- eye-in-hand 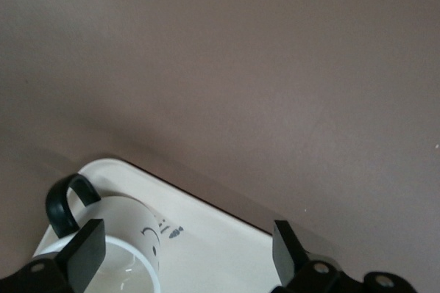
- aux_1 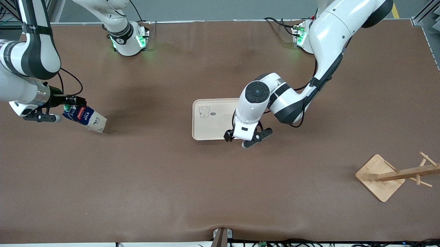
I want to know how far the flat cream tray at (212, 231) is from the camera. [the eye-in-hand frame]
Maybe 29 cm.
